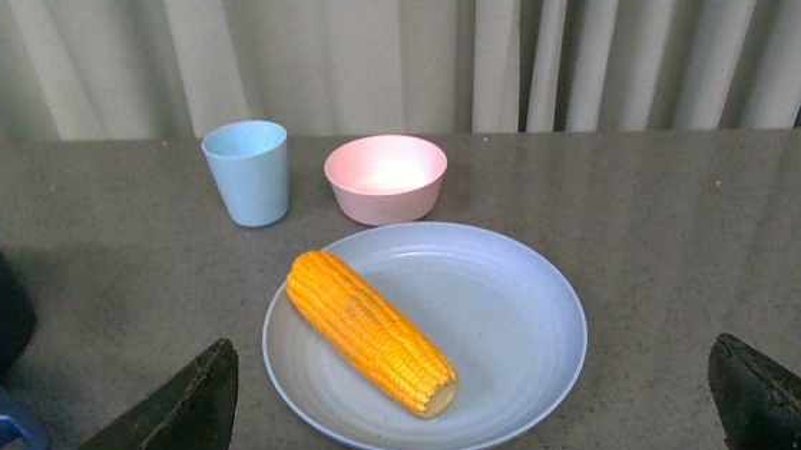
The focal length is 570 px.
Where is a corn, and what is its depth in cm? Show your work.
Location: (371, 333)
Opposite edges: (347, 358), (394, 308)
Apparent size = √((394 − 347)² + (358 − 308)²) = 69 px
Physical size ≈ 4.5 cm
Depth = focal length × physical size / apparent size = 570 × 4.5 / 69 = 37.2 cm
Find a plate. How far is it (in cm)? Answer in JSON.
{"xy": [486, 297], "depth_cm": 45.7}
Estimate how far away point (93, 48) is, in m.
0.658
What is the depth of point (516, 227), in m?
0.551
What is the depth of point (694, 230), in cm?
54.6
